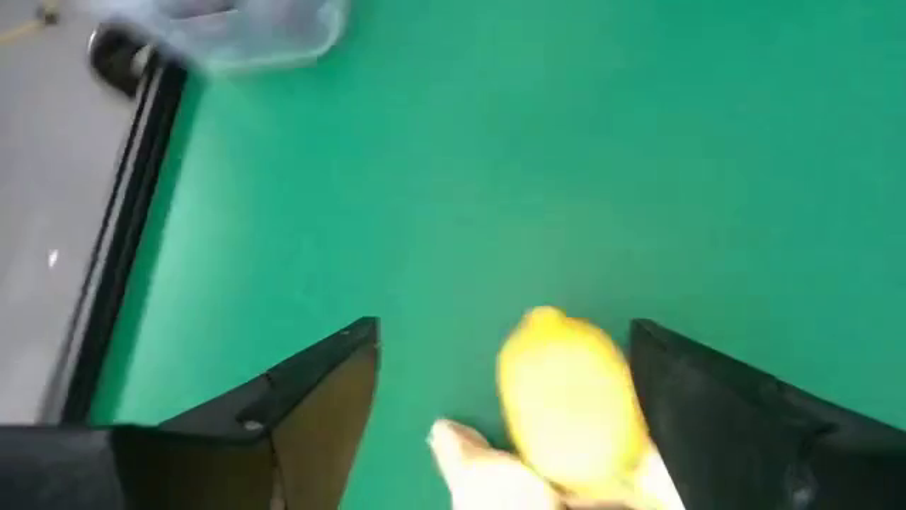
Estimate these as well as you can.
- How far ahead along the tool axis is the garlic bulb at x=474, y=465 from the TCP?
- 0.053 m.
- you need to point at the garlic bulb at x=474, y=465 - up or down in your camera picture?
- Down.
- By how much, and which way, is the garlic bulb at x=474, y=465 off to the side of the gripper?
- Left by 0.003 m.
